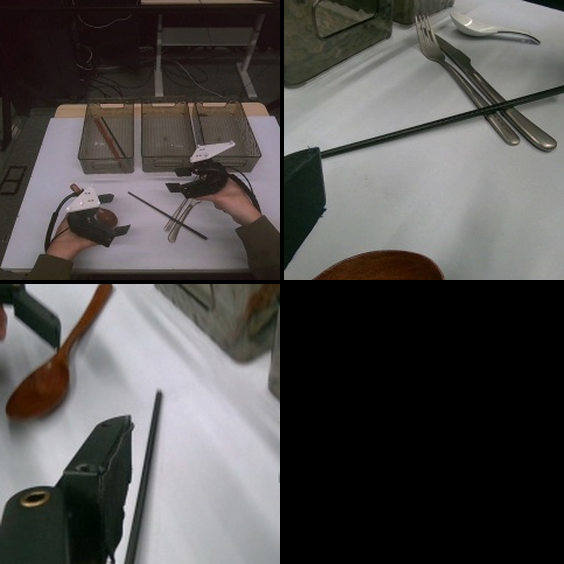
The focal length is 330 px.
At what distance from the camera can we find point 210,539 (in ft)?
0.594

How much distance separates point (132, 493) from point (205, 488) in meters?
0.046

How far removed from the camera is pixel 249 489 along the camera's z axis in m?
0.191

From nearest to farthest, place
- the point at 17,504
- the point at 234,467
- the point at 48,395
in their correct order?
1. the point at 17,504
2. the point at 234,467
3. the point at 48,395

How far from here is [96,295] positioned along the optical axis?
334 millimetres

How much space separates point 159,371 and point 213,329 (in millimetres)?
55

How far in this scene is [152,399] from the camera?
248 millimetres

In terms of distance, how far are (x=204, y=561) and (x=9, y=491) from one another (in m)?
0.138

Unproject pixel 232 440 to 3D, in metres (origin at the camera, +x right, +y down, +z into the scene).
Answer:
(0.062, 0.011, 0.212)

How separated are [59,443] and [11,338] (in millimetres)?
146

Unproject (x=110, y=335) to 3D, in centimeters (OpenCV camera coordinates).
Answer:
(-2.7, -8.2, 30.3)

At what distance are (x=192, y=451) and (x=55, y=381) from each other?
12.6 cm

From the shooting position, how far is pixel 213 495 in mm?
194

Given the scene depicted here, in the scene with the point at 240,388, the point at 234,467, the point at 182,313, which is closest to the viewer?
the point at 234,467

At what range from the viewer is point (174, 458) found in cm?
21.5

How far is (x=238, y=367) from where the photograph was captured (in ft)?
0.810

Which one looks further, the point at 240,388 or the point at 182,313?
the point at 182,313

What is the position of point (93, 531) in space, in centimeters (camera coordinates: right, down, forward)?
(-1.0, 2.4, 7.3)

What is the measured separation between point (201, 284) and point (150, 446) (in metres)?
0.146

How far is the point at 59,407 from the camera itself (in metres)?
0.265

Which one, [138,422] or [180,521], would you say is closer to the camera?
[180,521]

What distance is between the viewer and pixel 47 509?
2.57 inches
